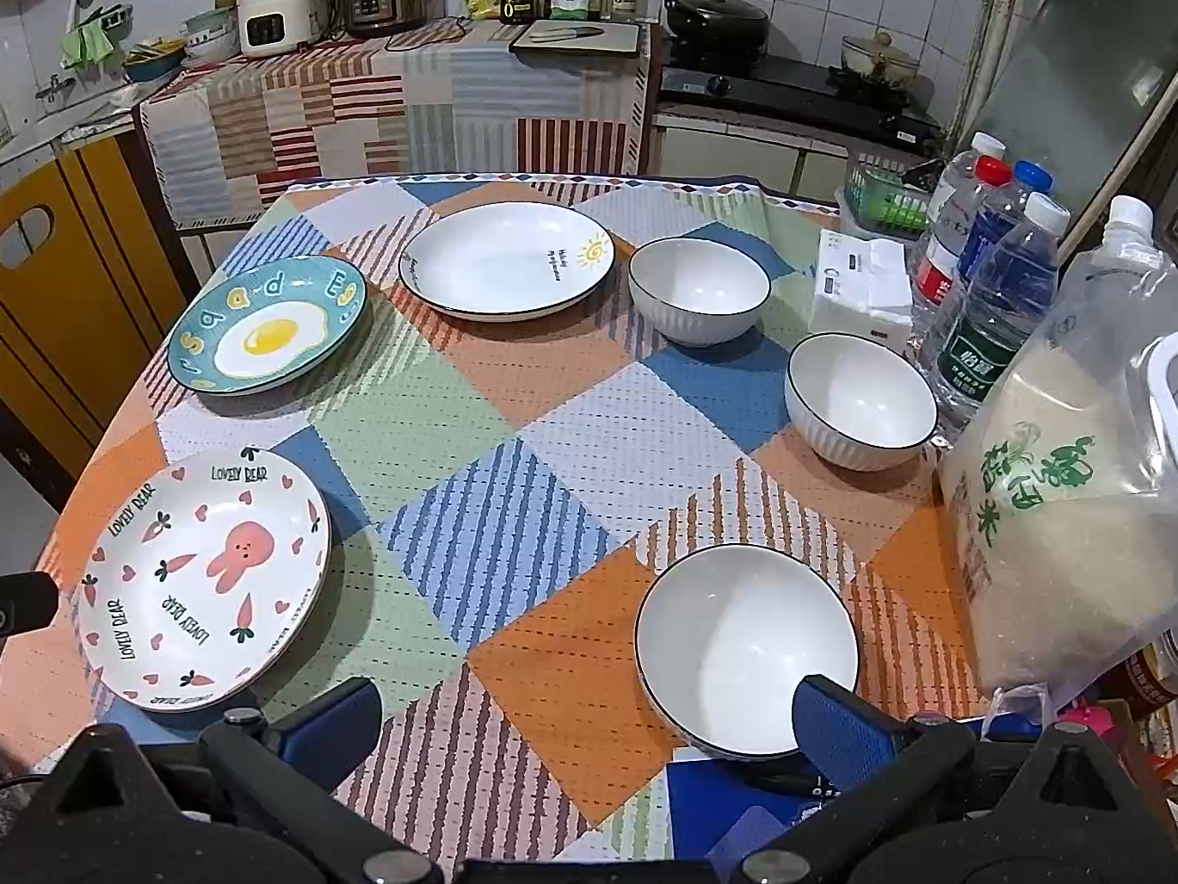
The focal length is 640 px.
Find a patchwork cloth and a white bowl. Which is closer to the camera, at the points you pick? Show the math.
Patchwork cloth: pixel (510, 482), depth ~ 44.5 cm
White bowl: pixel (730, 630), depth ~ 37.3 cm
Compare the depths: 37.3 < 44.5
Answer: white bowl
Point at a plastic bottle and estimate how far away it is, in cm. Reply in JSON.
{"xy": [1008, 299], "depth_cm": 35.8}
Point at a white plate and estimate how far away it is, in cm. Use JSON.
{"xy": [200, 584], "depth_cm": 38.3}
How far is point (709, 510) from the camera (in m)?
0.43
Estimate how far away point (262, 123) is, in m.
1.21
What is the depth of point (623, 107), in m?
1.20
